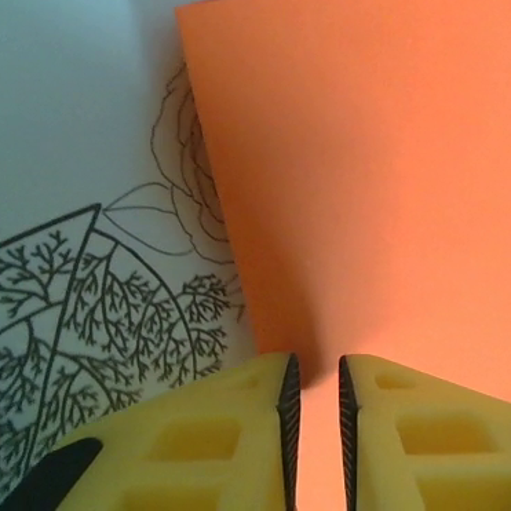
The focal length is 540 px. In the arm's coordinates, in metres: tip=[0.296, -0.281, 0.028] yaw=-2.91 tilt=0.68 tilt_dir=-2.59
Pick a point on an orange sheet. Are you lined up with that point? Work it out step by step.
Orange sheet: pixel (401, 112)
Spot straight below the gripper: (289, 355)
Gap right in the picture ≈ 0.026 m
Gap up in the picture ≈ 0.043 m
Picture right, in the arm's axes = (cos(yaw), sin(yaw)) = (cos(-2.91), sin(-2.91)) = (-0.973, -0.230)
Picture up, in the arm's axes = (-sin(yaw), cos(yaw)) = (0.230, -0.973)
Move = gap right × picture right + gap up × picture up = 0.026 × (-0.973, -0.230) + 0.043 × (0.230, -0.973) = (-0.015, -0.048) m
Target = tip + move = (0.296, -0.281) + (-0.015, -0.048) = (0.281, -0.329) m
Length of the move = √((-0.015)² + (-0.048)²) = 0.050 m
Lined up (within 0.02 m)? 0.050 ≥ 0.02, so no
